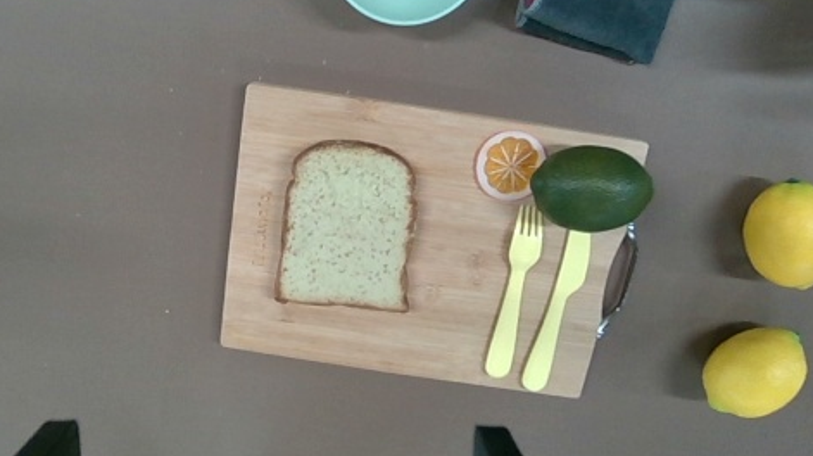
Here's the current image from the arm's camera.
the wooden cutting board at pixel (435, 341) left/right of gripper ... Right
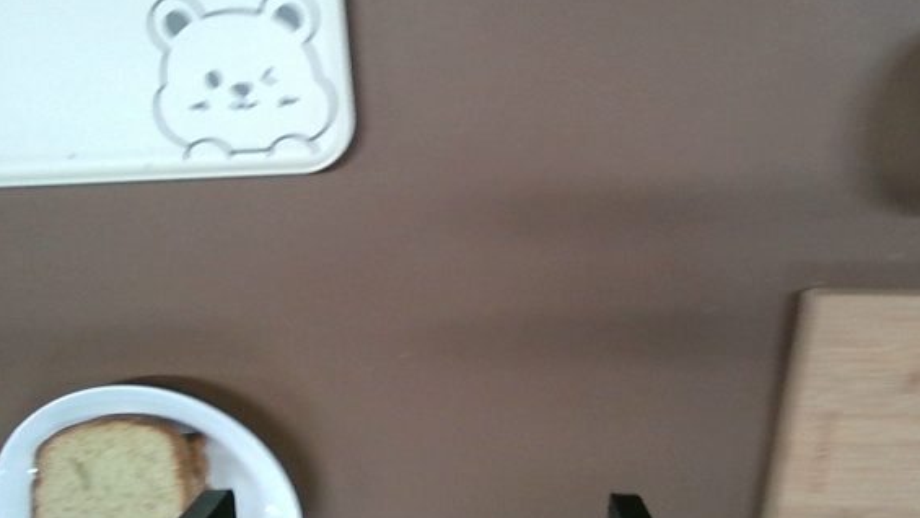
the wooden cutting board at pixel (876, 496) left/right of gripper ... Right
